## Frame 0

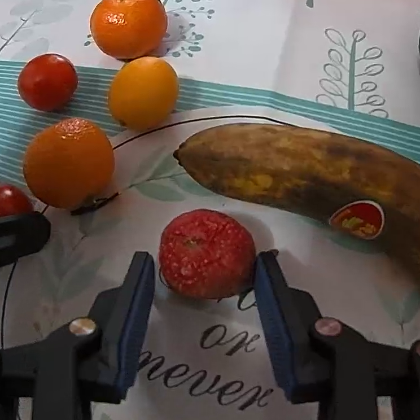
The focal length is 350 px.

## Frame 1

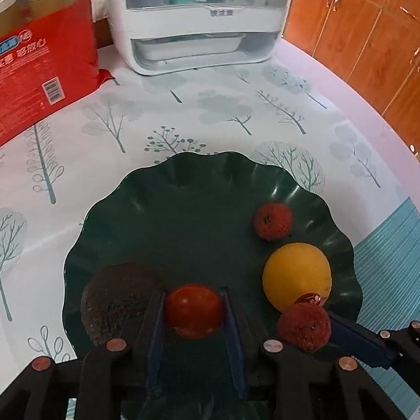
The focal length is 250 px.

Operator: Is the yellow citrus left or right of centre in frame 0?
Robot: left
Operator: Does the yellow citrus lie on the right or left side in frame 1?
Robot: right
